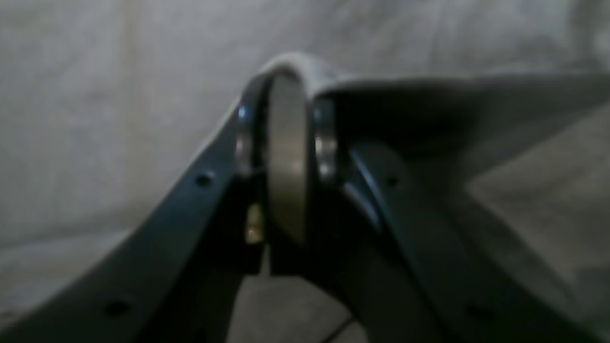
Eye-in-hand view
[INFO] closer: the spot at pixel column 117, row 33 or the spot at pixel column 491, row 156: the spot at pixel column 491, row 156
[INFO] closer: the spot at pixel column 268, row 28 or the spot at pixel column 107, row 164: the spot at pixel column 268, row 28
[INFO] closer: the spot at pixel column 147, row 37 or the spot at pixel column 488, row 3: the spot at pixel column 488, row 3
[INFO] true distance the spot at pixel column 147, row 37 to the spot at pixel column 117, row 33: 2.5 centimetres
